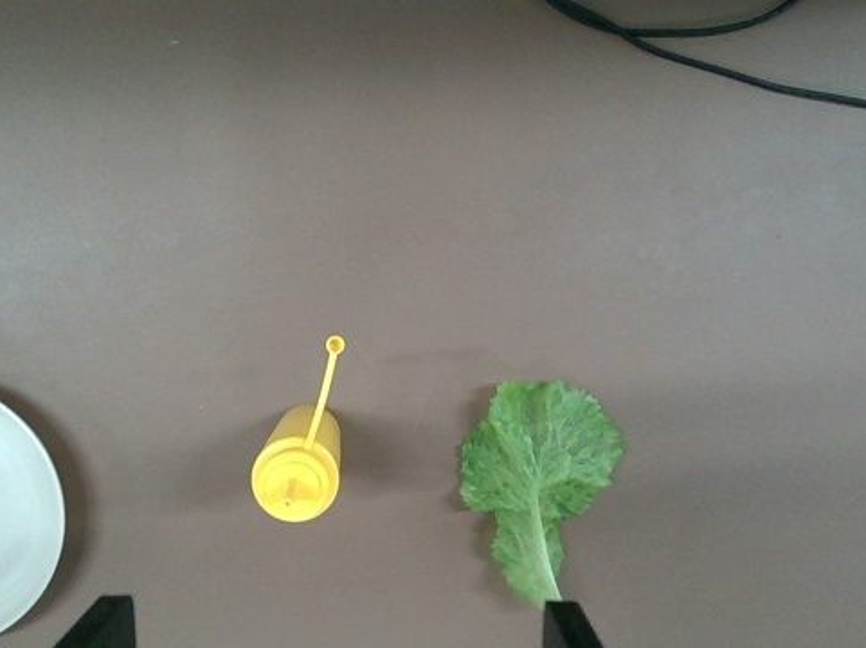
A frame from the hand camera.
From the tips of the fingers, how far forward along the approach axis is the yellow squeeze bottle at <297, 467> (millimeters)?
205 mm
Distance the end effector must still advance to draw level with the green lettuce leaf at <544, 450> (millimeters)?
342 mm
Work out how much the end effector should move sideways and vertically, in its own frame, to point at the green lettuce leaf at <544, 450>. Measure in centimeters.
right by 12.6 cm, down by 4.4 cm
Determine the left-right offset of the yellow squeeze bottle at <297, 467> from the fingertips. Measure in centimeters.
left by 3.7 cm
